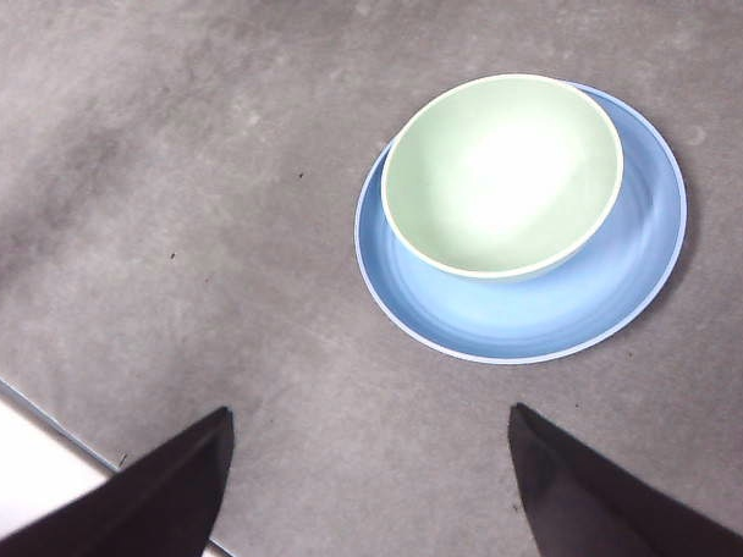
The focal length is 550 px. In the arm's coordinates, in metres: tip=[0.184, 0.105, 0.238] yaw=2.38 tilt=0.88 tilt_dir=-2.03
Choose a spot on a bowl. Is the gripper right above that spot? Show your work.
Bowl: at (499, 172)
Spot straight below the gripper: (500, 510)
Gap right in the image ≈ 0.021 m
Gap up in the image ≈ 0.219 m
Image right, in the arm's axes = (cos(yaw), sin(yaw)) = (cos(2.38), sin(2.38)) = (-0.724, 0.690)
Image up, in the arm's axes = (-sin(yaw), cos(yaw)) = (-0.690, -0.724)
Move = gap right × image right + gap up × image up = 0.021 × (-0.724, 0.690) + 0.219 × (-0.690, -0.724) = (-0.166, -0.144) m
Target = tip + move = (0.184, 0.105) + (-0.166, -0.144) = (0.018, -0.039) m
Distance to move = √((-0.166)² + (-0.144)²) = 0.220 m
Lined up (within 0.02 m)? 0.220 ≥ 0.02, so no
